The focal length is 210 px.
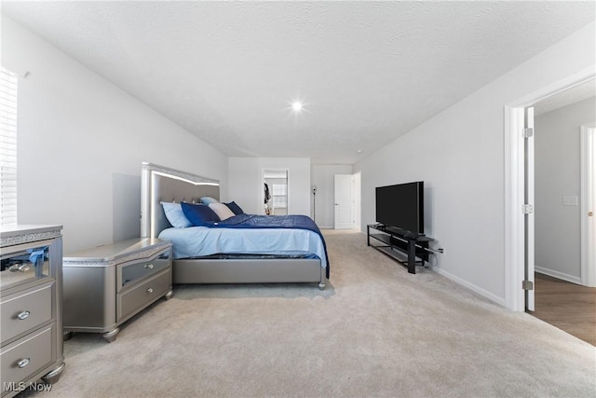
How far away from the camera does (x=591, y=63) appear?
4.82 ft

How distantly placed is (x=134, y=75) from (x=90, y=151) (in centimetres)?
86

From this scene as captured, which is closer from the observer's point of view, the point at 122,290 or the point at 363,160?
the point at 122,290

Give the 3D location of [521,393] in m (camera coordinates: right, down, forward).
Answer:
(1.23, 1.07, 1.14)

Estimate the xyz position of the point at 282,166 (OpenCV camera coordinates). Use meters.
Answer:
(-0.46, -0.97, 6.20)

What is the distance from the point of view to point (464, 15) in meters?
1.35

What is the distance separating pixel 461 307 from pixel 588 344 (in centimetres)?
73

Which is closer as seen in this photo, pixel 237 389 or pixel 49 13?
pixel 237 389

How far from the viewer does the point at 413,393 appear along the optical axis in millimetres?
1142

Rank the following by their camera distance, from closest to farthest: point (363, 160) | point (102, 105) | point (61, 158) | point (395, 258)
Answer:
point (61, 158), point (102, 105), point (395, 258), point (363, 160)

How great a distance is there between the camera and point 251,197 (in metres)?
6.16

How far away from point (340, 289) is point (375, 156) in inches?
154

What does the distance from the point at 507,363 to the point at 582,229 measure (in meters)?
2.59

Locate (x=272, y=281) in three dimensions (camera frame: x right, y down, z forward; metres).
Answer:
(-0.30, 0.95, 2.41)

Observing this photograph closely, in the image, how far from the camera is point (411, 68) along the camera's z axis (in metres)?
1.91

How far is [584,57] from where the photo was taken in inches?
59.2

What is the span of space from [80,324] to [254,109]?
2692 millimetres

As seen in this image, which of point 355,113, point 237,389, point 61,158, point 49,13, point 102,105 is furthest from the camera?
point 355,113

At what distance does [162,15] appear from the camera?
1356 mm

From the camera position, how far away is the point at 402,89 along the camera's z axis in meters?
2.31

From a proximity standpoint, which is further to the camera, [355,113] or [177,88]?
[355,113]

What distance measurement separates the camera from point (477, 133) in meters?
2.37

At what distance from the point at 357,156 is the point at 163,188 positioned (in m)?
4.81
